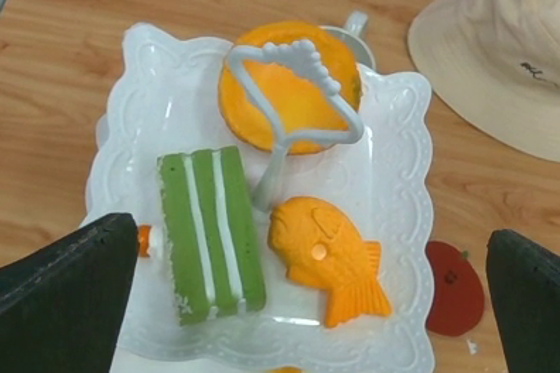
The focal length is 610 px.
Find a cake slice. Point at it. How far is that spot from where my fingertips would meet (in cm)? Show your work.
Where the fingertips would meet: at (310, 238), depth ~ 14.9 cm
Cake slice: at (212, 247), depth ~ 22.9 cm
Forward = object depth - fingertip depth = 22.9 - 14.9 = 8.0 cm
Right of the fingertips ~ -3.7 cm
Down from the fingertips ~ 1.4 cm
Distance = sqrt(forward**2 + right**2 + down**2) = sqrt(8.0**2 + (-3.7)**2 + 1.4**2) = 8.9 cm
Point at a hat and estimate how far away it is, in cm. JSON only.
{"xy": [546, 48], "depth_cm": 54.5}
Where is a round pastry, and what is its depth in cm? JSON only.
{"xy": [300, 105], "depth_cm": 25.3}
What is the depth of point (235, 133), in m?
0.259
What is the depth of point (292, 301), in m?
0.251
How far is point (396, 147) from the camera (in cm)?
28.7
